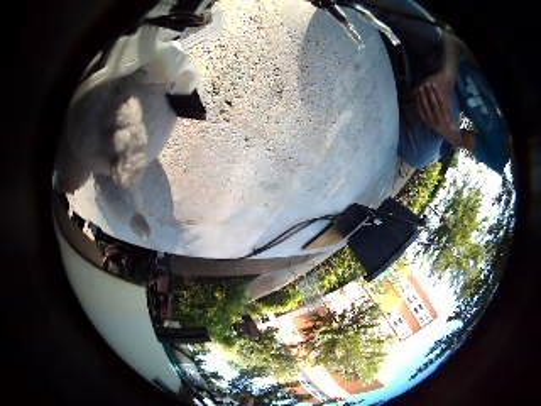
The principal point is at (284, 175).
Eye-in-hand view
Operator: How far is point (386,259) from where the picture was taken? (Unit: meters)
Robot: 0.508 m.
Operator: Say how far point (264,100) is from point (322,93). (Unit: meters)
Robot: 0.074 m.
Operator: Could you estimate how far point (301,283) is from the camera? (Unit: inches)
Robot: 149.9 in.
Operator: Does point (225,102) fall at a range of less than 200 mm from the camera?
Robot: Yes.
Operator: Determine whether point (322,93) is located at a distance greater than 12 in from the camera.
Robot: No.
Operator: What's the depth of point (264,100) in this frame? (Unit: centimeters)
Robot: 11.1 cm.
